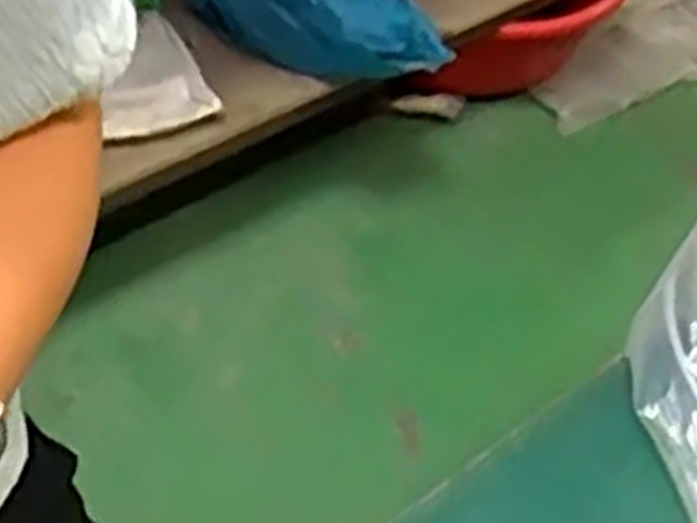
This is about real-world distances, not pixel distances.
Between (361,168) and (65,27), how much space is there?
1143mm

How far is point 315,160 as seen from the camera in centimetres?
146.7

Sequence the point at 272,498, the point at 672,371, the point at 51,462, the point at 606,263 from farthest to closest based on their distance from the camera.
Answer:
the point at 606,263, the point at 272,498, the point at 51,462, the point at 672,371

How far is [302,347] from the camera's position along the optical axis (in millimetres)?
1302

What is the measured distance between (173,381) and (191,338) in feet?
0.215

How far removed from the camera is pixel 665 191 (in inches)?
58.62

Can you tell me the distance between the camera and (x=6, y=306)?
1.115 ft

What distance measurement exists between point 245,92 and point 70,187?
2.808 feet

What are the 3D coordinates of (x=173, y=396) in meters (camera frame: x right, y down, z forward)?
(-0.180, 0.138, 1.204)

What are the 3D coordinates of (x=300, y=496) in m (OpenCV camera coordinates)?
(-0.047, 0.231, 1.163)

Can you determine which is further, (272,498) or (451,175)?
(451,175)

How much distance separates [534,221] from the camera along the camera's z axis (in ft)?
4.778

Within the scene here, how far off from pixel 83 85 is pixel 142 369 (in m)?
0.895

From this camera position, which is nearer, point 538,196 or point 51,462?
point 51,462

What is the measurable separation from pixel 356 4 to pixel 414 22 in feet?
0.230

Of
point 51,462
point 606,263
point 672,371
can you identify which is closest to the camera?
point 672,371

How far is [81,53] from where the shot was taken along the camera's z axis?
341mm

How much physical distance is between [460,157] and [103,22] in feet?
3.869

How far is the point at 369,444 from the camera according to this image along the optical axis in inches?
48.60

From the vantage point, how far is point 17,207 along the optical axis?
13.54 inches

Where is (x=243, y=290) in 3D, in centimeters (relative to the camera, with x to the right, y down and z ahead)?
(-11.9, 3.2, 133.0)

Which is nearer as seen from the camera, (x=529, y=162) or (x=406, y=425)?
(x=406, y=425)

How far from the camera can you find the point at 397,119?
1.540 metres
